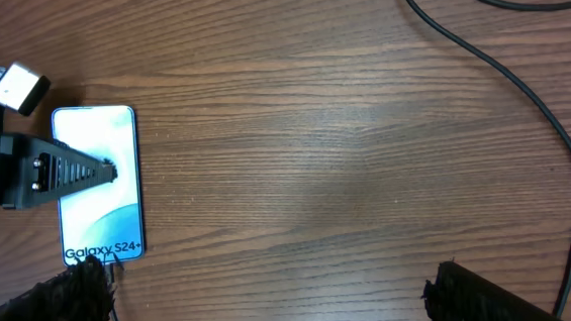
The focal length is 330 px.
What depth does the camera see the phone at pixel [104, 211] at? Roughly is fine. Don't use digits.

thirty-three centimetres

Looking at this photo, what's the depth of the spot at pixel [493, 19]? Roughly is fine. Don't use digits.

twenty-eight centimetres

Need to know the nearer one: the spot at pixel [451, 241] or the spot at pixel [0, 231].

the spot at pixel [451, 241]

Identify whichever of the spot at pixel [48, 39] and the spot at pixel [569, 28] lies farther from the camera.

the spot at pixel [48, 39]

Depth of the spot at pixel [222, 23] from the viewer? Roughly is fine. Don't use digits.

thirty-two centimetres

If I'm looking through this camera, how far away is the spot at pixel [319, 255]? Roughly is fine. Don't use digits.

thirty-one centimetres

